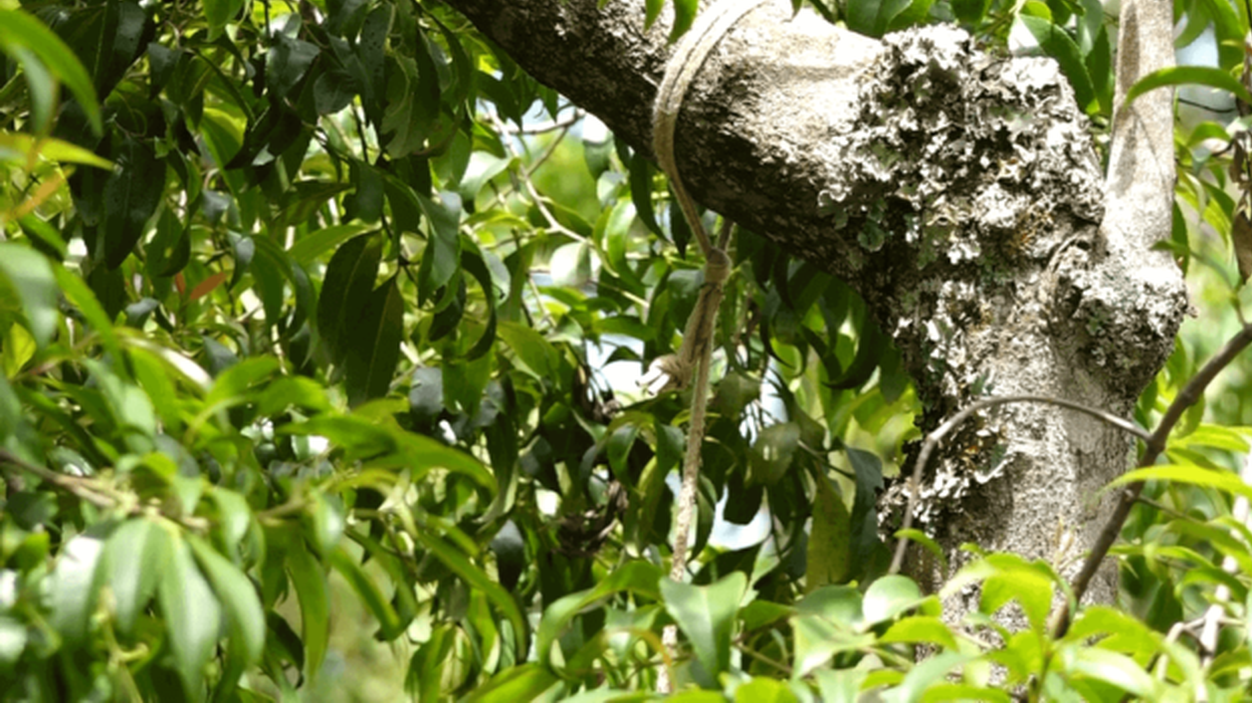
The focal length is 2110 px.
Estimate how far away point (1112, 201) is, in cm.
150.6
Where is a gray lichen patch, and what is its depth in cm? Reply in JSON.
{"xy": [963, 219], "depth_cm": 150.0}
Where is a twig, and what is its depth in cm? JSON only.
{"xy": [965, 416], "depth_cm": 134.4}
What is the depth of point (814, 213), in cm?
153.6
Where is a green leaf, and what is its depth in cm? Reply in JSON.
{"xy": [1202, 481], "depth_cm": 113.0}
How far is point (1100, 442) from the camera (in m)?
1.486
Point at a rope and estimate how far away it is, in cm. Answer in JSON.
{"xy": [712, 256], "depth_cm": 162.8}
